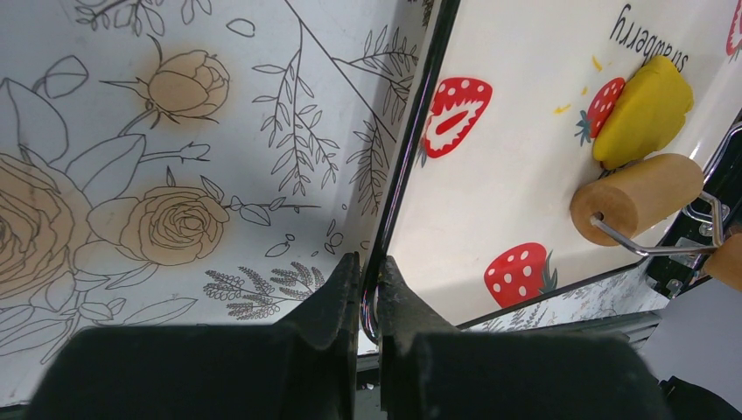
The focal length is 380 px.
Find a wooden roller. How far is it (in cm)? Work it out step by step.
Position in the image: (637, 196)
Opposite edges: (624, 169), (651, 226)
Span in pixels = sqrt((651 - 624)^2 + (226 - 169)^2) = 63 px
Physical span ≈ 3.7 cm
Distance = focal length * physical span / span in pixels = 380 * 3.7 / 63 = 22.3 cm
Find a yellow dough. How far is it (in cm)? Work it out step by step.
Position in the image: (645, 122)
Opposite edges: (599, 160), (682, 77)
Span in pixels = sqrt((682 - 599)^2 + (160 - 77)^2) = 117 px
Physical span ≈ 7.4 cm
Distance = focal length * physical span / span in pixels = 380 * 7.4 / 117 = 24.0 cm
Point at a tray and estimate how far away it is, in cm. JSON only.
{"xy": [490, 251], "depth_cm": 21.0}
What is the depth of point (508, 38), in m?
0.145
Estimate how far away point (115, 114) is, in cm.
8.7
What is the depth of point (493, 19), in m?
0.137
